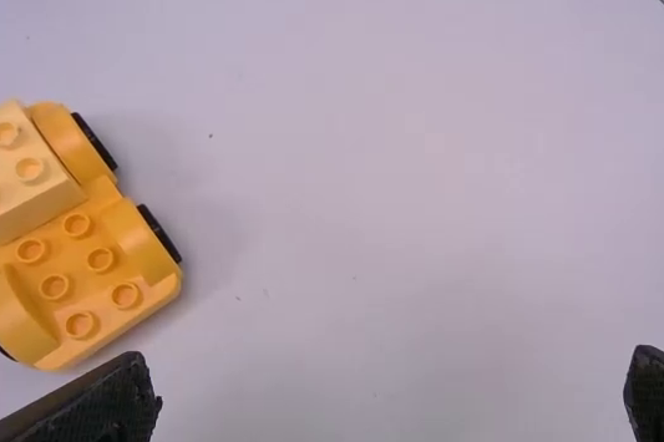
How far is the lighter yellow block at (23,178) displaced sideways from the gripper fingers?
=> 4.7 inches left.
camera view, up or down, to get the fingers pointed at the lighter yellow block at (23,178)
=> Up.
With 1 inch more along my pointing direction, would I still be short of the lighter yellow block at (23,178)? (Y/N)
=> Y.
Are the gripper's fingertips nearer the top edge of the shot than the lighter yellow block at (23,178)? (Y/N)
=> N.
